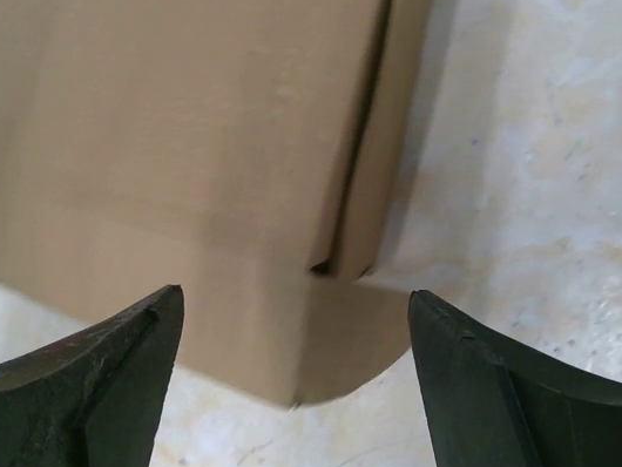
Q1. Distance from camera to the surface at 615,134: does it exceed 8.7 centimetres? Return a boolean.
A1. True

Q2. Distance from camera to the surface at 579,263: does it exceed 10 centimetres? Return a boolean.
A2. True

Q3. Distance from camera to the surface at 275,21: does it exceed 50 centimetres? Return a boolean.
A3. False

Q4. Distance from camera to the surface at 497,455: does it exceed 20 centimetres? Return a boolean.
A4. False

Q5. Distance from camera to the surface at 522,101: does it exceed 9 centimetres? Return a boolean.
A5. True

Q6. Distance from camera to the surface at 296,347: does it exceed 40 centimetres? Return a boolean.
A6. False

Q7. Depth of the surface at 344,6 from the viewer in cm? Leave out the unit.
A7. 19.3

Q8. How far is the surface at 296,347 away from the surface at 579,263 in cm? Leave out the unit.
A8. 13.9

